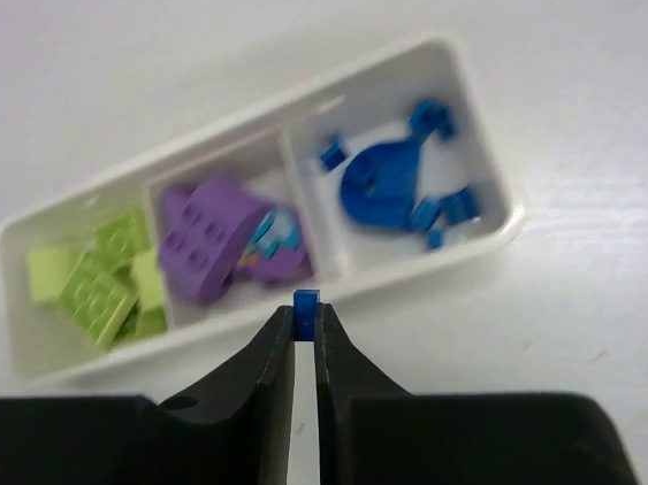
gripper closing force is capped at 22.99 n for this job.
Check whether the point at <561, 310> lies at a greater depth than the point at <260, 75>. No
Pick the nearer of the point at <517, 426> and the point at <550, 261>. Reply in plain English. I'd say the point at <517, 426>.
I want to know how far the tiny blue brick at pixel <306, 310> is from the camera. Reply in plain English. Around 0.136 m.
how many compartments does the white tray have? the white tray has three compartments.
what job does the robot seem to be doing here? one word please sorting
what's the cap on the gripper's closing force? the closing force is capped at 22.99 n.
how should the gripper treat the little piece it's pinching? keep a steady, gentle grip near the fingertips so the small piece doesn't slip or shoot out.
